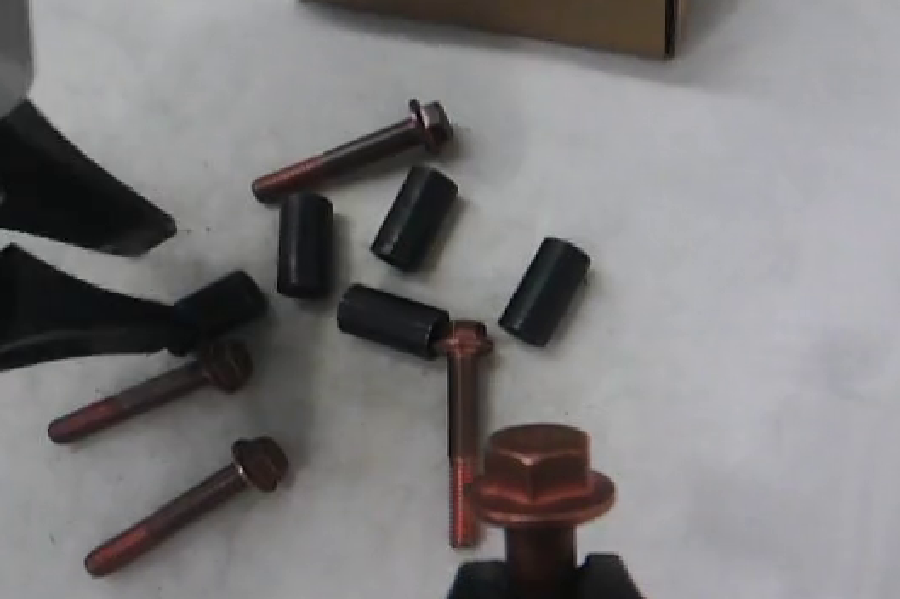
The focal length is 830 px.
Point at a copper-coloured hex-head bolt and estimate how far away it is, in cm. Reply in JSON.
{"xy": [468, 342], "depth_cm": 26.6}
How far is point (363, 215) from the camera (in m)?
0.294
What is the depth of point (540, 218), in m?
0.285
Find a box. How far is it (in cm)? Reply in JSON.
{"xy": [626, 22], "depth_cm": 27.7}
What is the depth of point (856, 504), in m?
0.252
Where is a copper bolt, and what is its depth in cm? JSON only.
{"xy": [223, 366], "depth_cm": 27.7}
